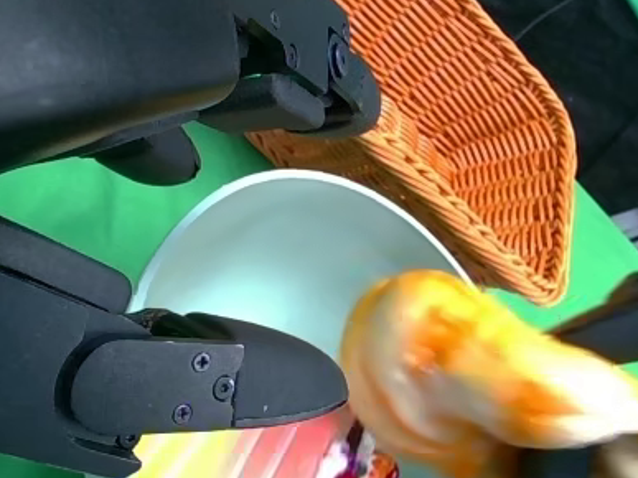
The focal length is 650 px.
Give me the direct distance from the spot at pixel x=457, y=43 to the spot at pixel x=38, y=313. In millimetres, please. Digits only. 409
Along the viewing direction, how far away is the spot at pixel x=38, y=313? In millimetres, please. Digits only. 100
Determine the distance from the spot at pixel x=610, y=119 to the spot at pixel x=431, y=112. In millimetres, please. Digits only. 663
Does the spot at pixel x=218, y=442 or the spot at pixel x=457, y=43 sit farther from the camera? spot at pixel x=457, y=43
